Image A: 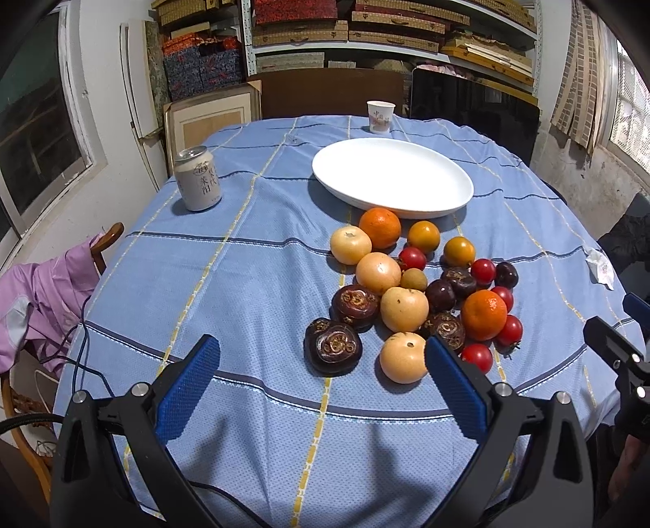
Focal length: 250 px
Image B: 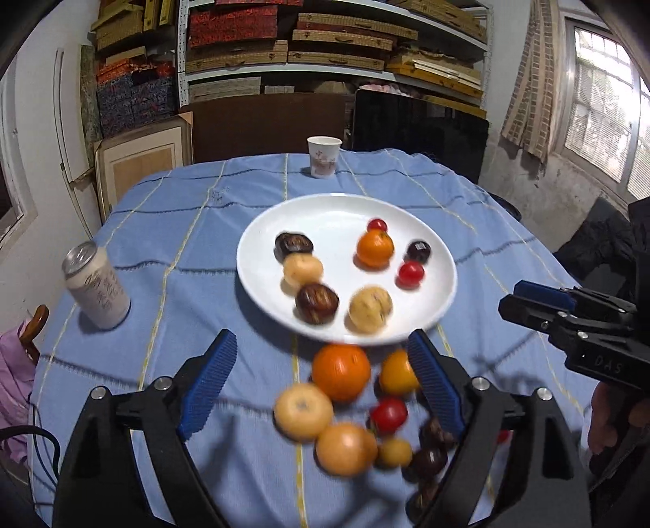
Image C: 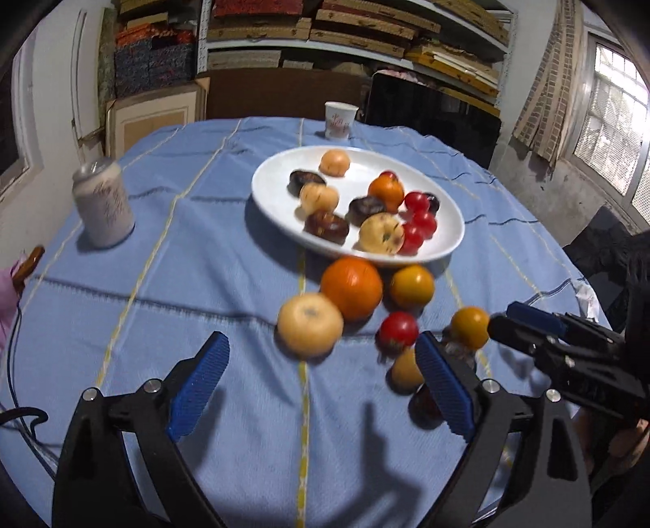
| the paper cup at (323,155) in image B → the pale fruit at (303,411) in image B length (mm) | 465 |
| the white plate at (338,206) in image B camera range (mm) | 372 |
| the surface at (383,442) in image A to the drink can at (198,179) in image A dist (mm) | 373 |
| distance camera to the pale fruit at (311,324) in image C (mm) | 153 |
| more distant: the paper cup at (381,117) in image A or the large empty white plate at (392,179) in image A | paper cup |
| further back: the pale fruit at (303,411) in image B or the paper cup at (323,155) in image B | paper cup |
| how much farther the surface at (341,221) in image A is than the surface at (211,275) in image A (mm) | 59 |
